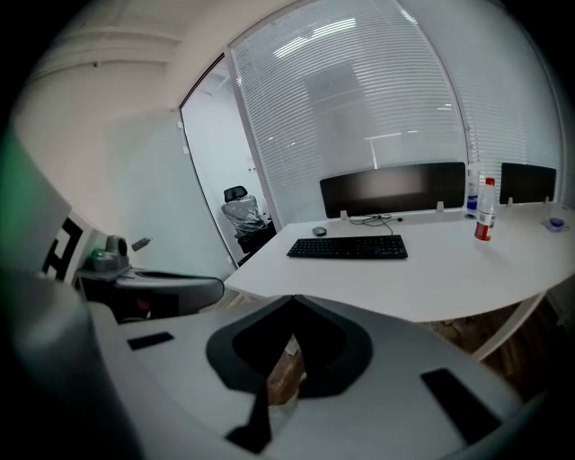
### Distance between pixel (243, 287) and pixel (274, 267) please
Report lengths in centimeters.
14.1

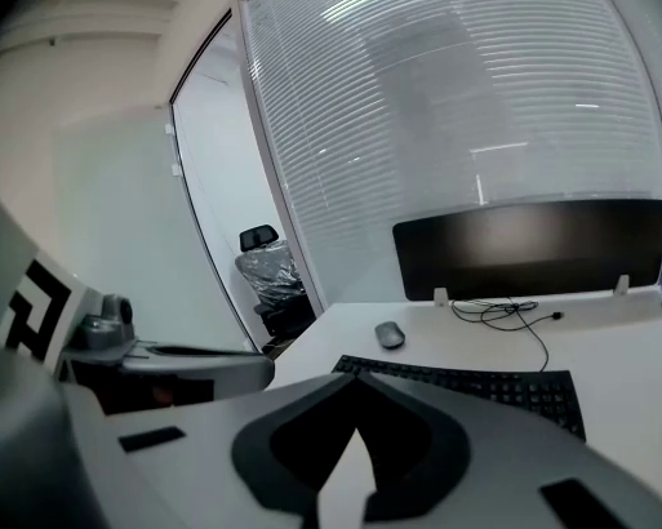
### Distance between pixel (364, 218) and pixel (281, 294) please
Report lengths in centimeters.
123.5

